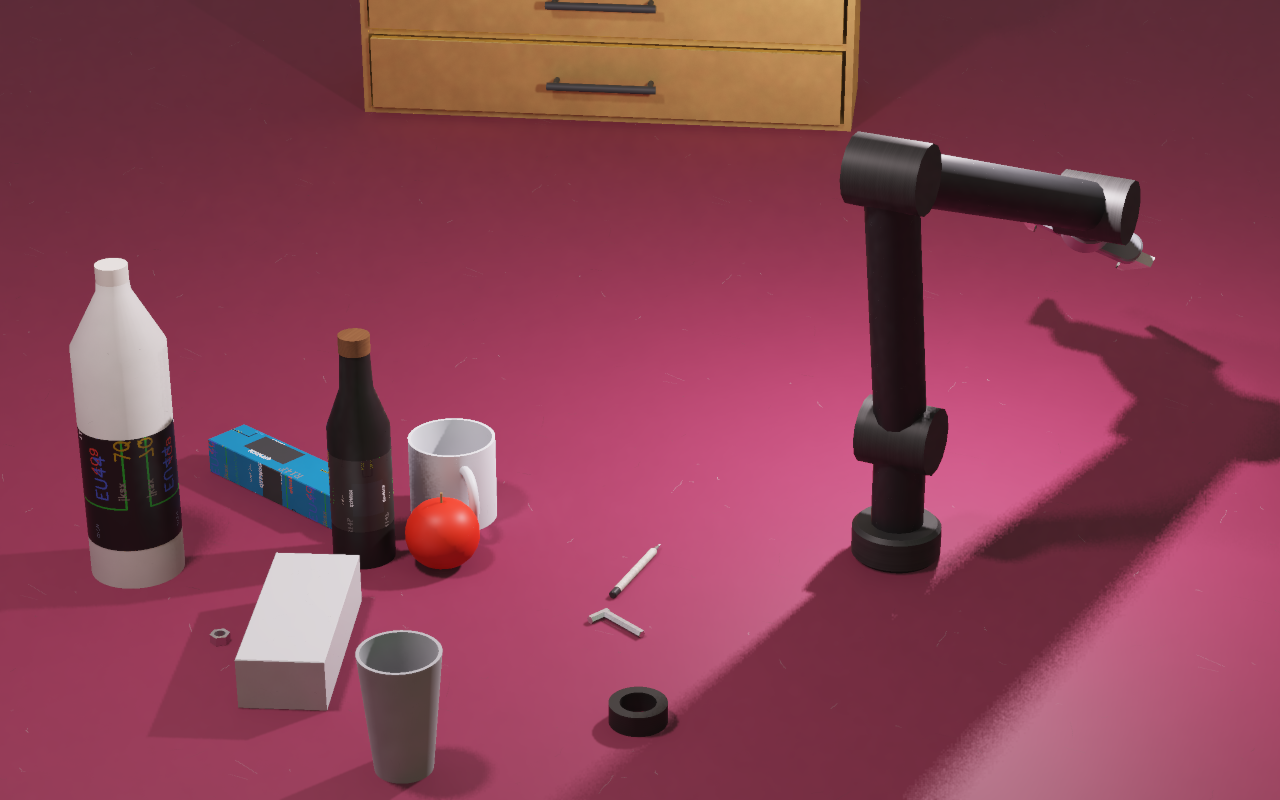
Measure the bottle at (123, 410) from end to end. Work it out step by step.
Real size ≈ 31.9 cm
Edges: (110, 258), (140, 587)
Size in the image = √((140 − 110)² + (587 − 258)²) = 330 px
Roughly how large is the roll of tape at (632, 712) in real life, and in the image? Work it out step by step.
Real size ≈ 5.0 cm
Edges: (608, 712), (667, 712)
Size in the image = 667 − 608 = 59 px
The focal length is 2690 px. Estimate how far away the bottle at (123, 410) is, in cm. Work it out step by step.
Depth = focal length × real size / size in the image = 2690 × 31.9 / 330 = 260.0 cm
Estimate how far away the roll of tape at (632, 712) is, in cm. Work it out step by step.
Depth = focal length × real size / size in the image = 2690 × 5.0 / 59 = 228.0 cm
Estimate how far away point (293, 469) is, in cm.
266.5
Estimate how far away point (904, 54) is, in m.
3.969
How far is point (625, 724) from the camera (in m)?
2.289
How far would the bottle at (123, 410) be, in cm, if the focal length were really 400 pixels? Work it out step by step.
Depth = focal length × real size / size in the image = 400 × 31.9 / 330 = 38.7 cm
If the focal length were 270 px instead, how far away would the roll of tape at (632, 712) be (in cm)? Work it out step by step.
Depth = focal length × real size / size in the image = 270 × 5.0 / 59 = 22.9 cm
